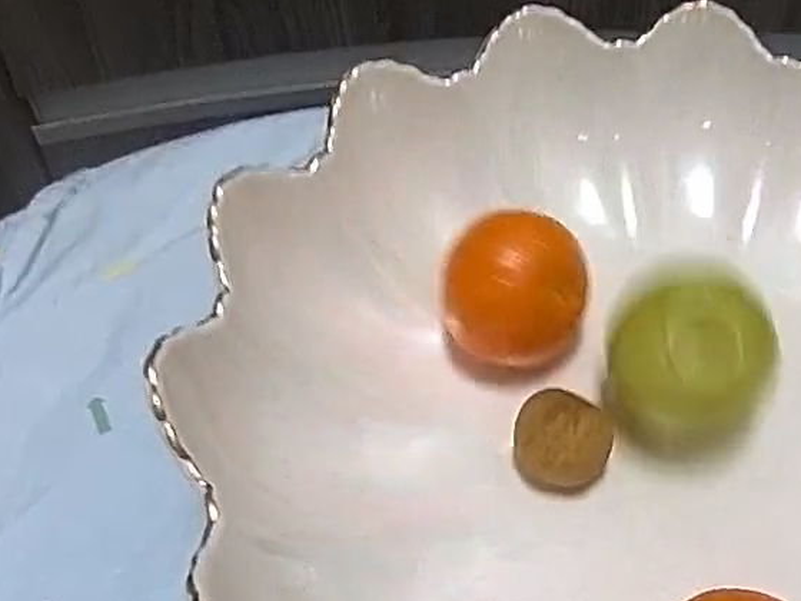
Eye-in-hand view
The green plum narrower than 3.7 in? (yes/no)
yes
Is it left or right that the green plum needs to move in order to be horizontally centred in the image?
left
